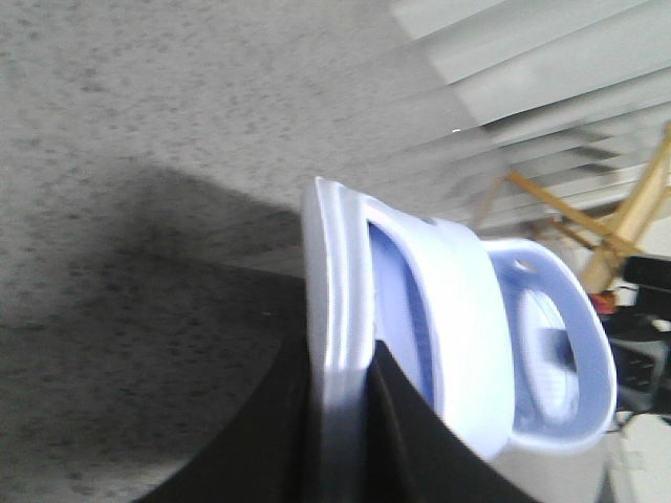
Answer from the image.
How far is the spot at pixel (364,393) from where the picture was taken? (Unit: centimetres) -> 9.5 cm.
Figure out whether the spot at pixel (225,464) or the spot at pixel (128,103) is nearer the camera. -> The spot at pixel (225,464).
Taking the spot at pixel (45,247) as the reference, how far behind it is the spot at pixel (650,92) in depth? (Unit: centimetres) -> 64.6 cm.
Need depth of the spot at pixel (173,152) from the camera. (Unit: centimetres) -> 20.8 cm.
